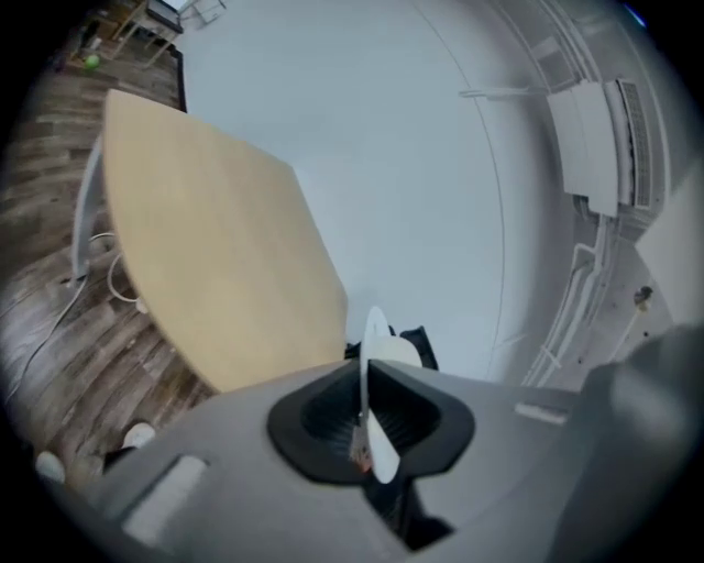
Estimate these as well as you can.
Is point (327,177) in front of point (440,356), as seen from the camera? yes
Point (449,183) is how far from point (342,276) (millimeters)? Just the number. 1018
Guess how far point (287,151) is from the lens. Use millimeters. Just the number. 845
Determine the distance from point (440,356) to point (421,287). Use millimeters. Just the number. 1039
